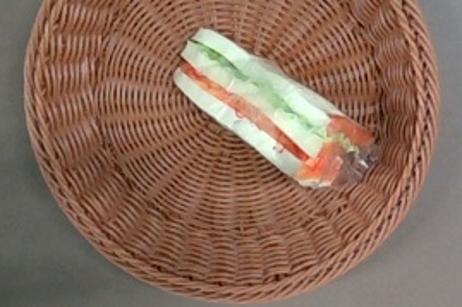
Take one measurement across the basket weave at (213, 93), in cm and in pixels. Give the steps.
True span ~ 28.8 cm
Edges: (26, 93), (437, 93)
Span in the image = 437 - 26 = 411 px
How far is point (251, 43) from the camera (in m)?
0.49
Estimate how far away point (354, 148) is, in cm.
47.0
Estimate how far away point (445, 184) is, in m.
0.53
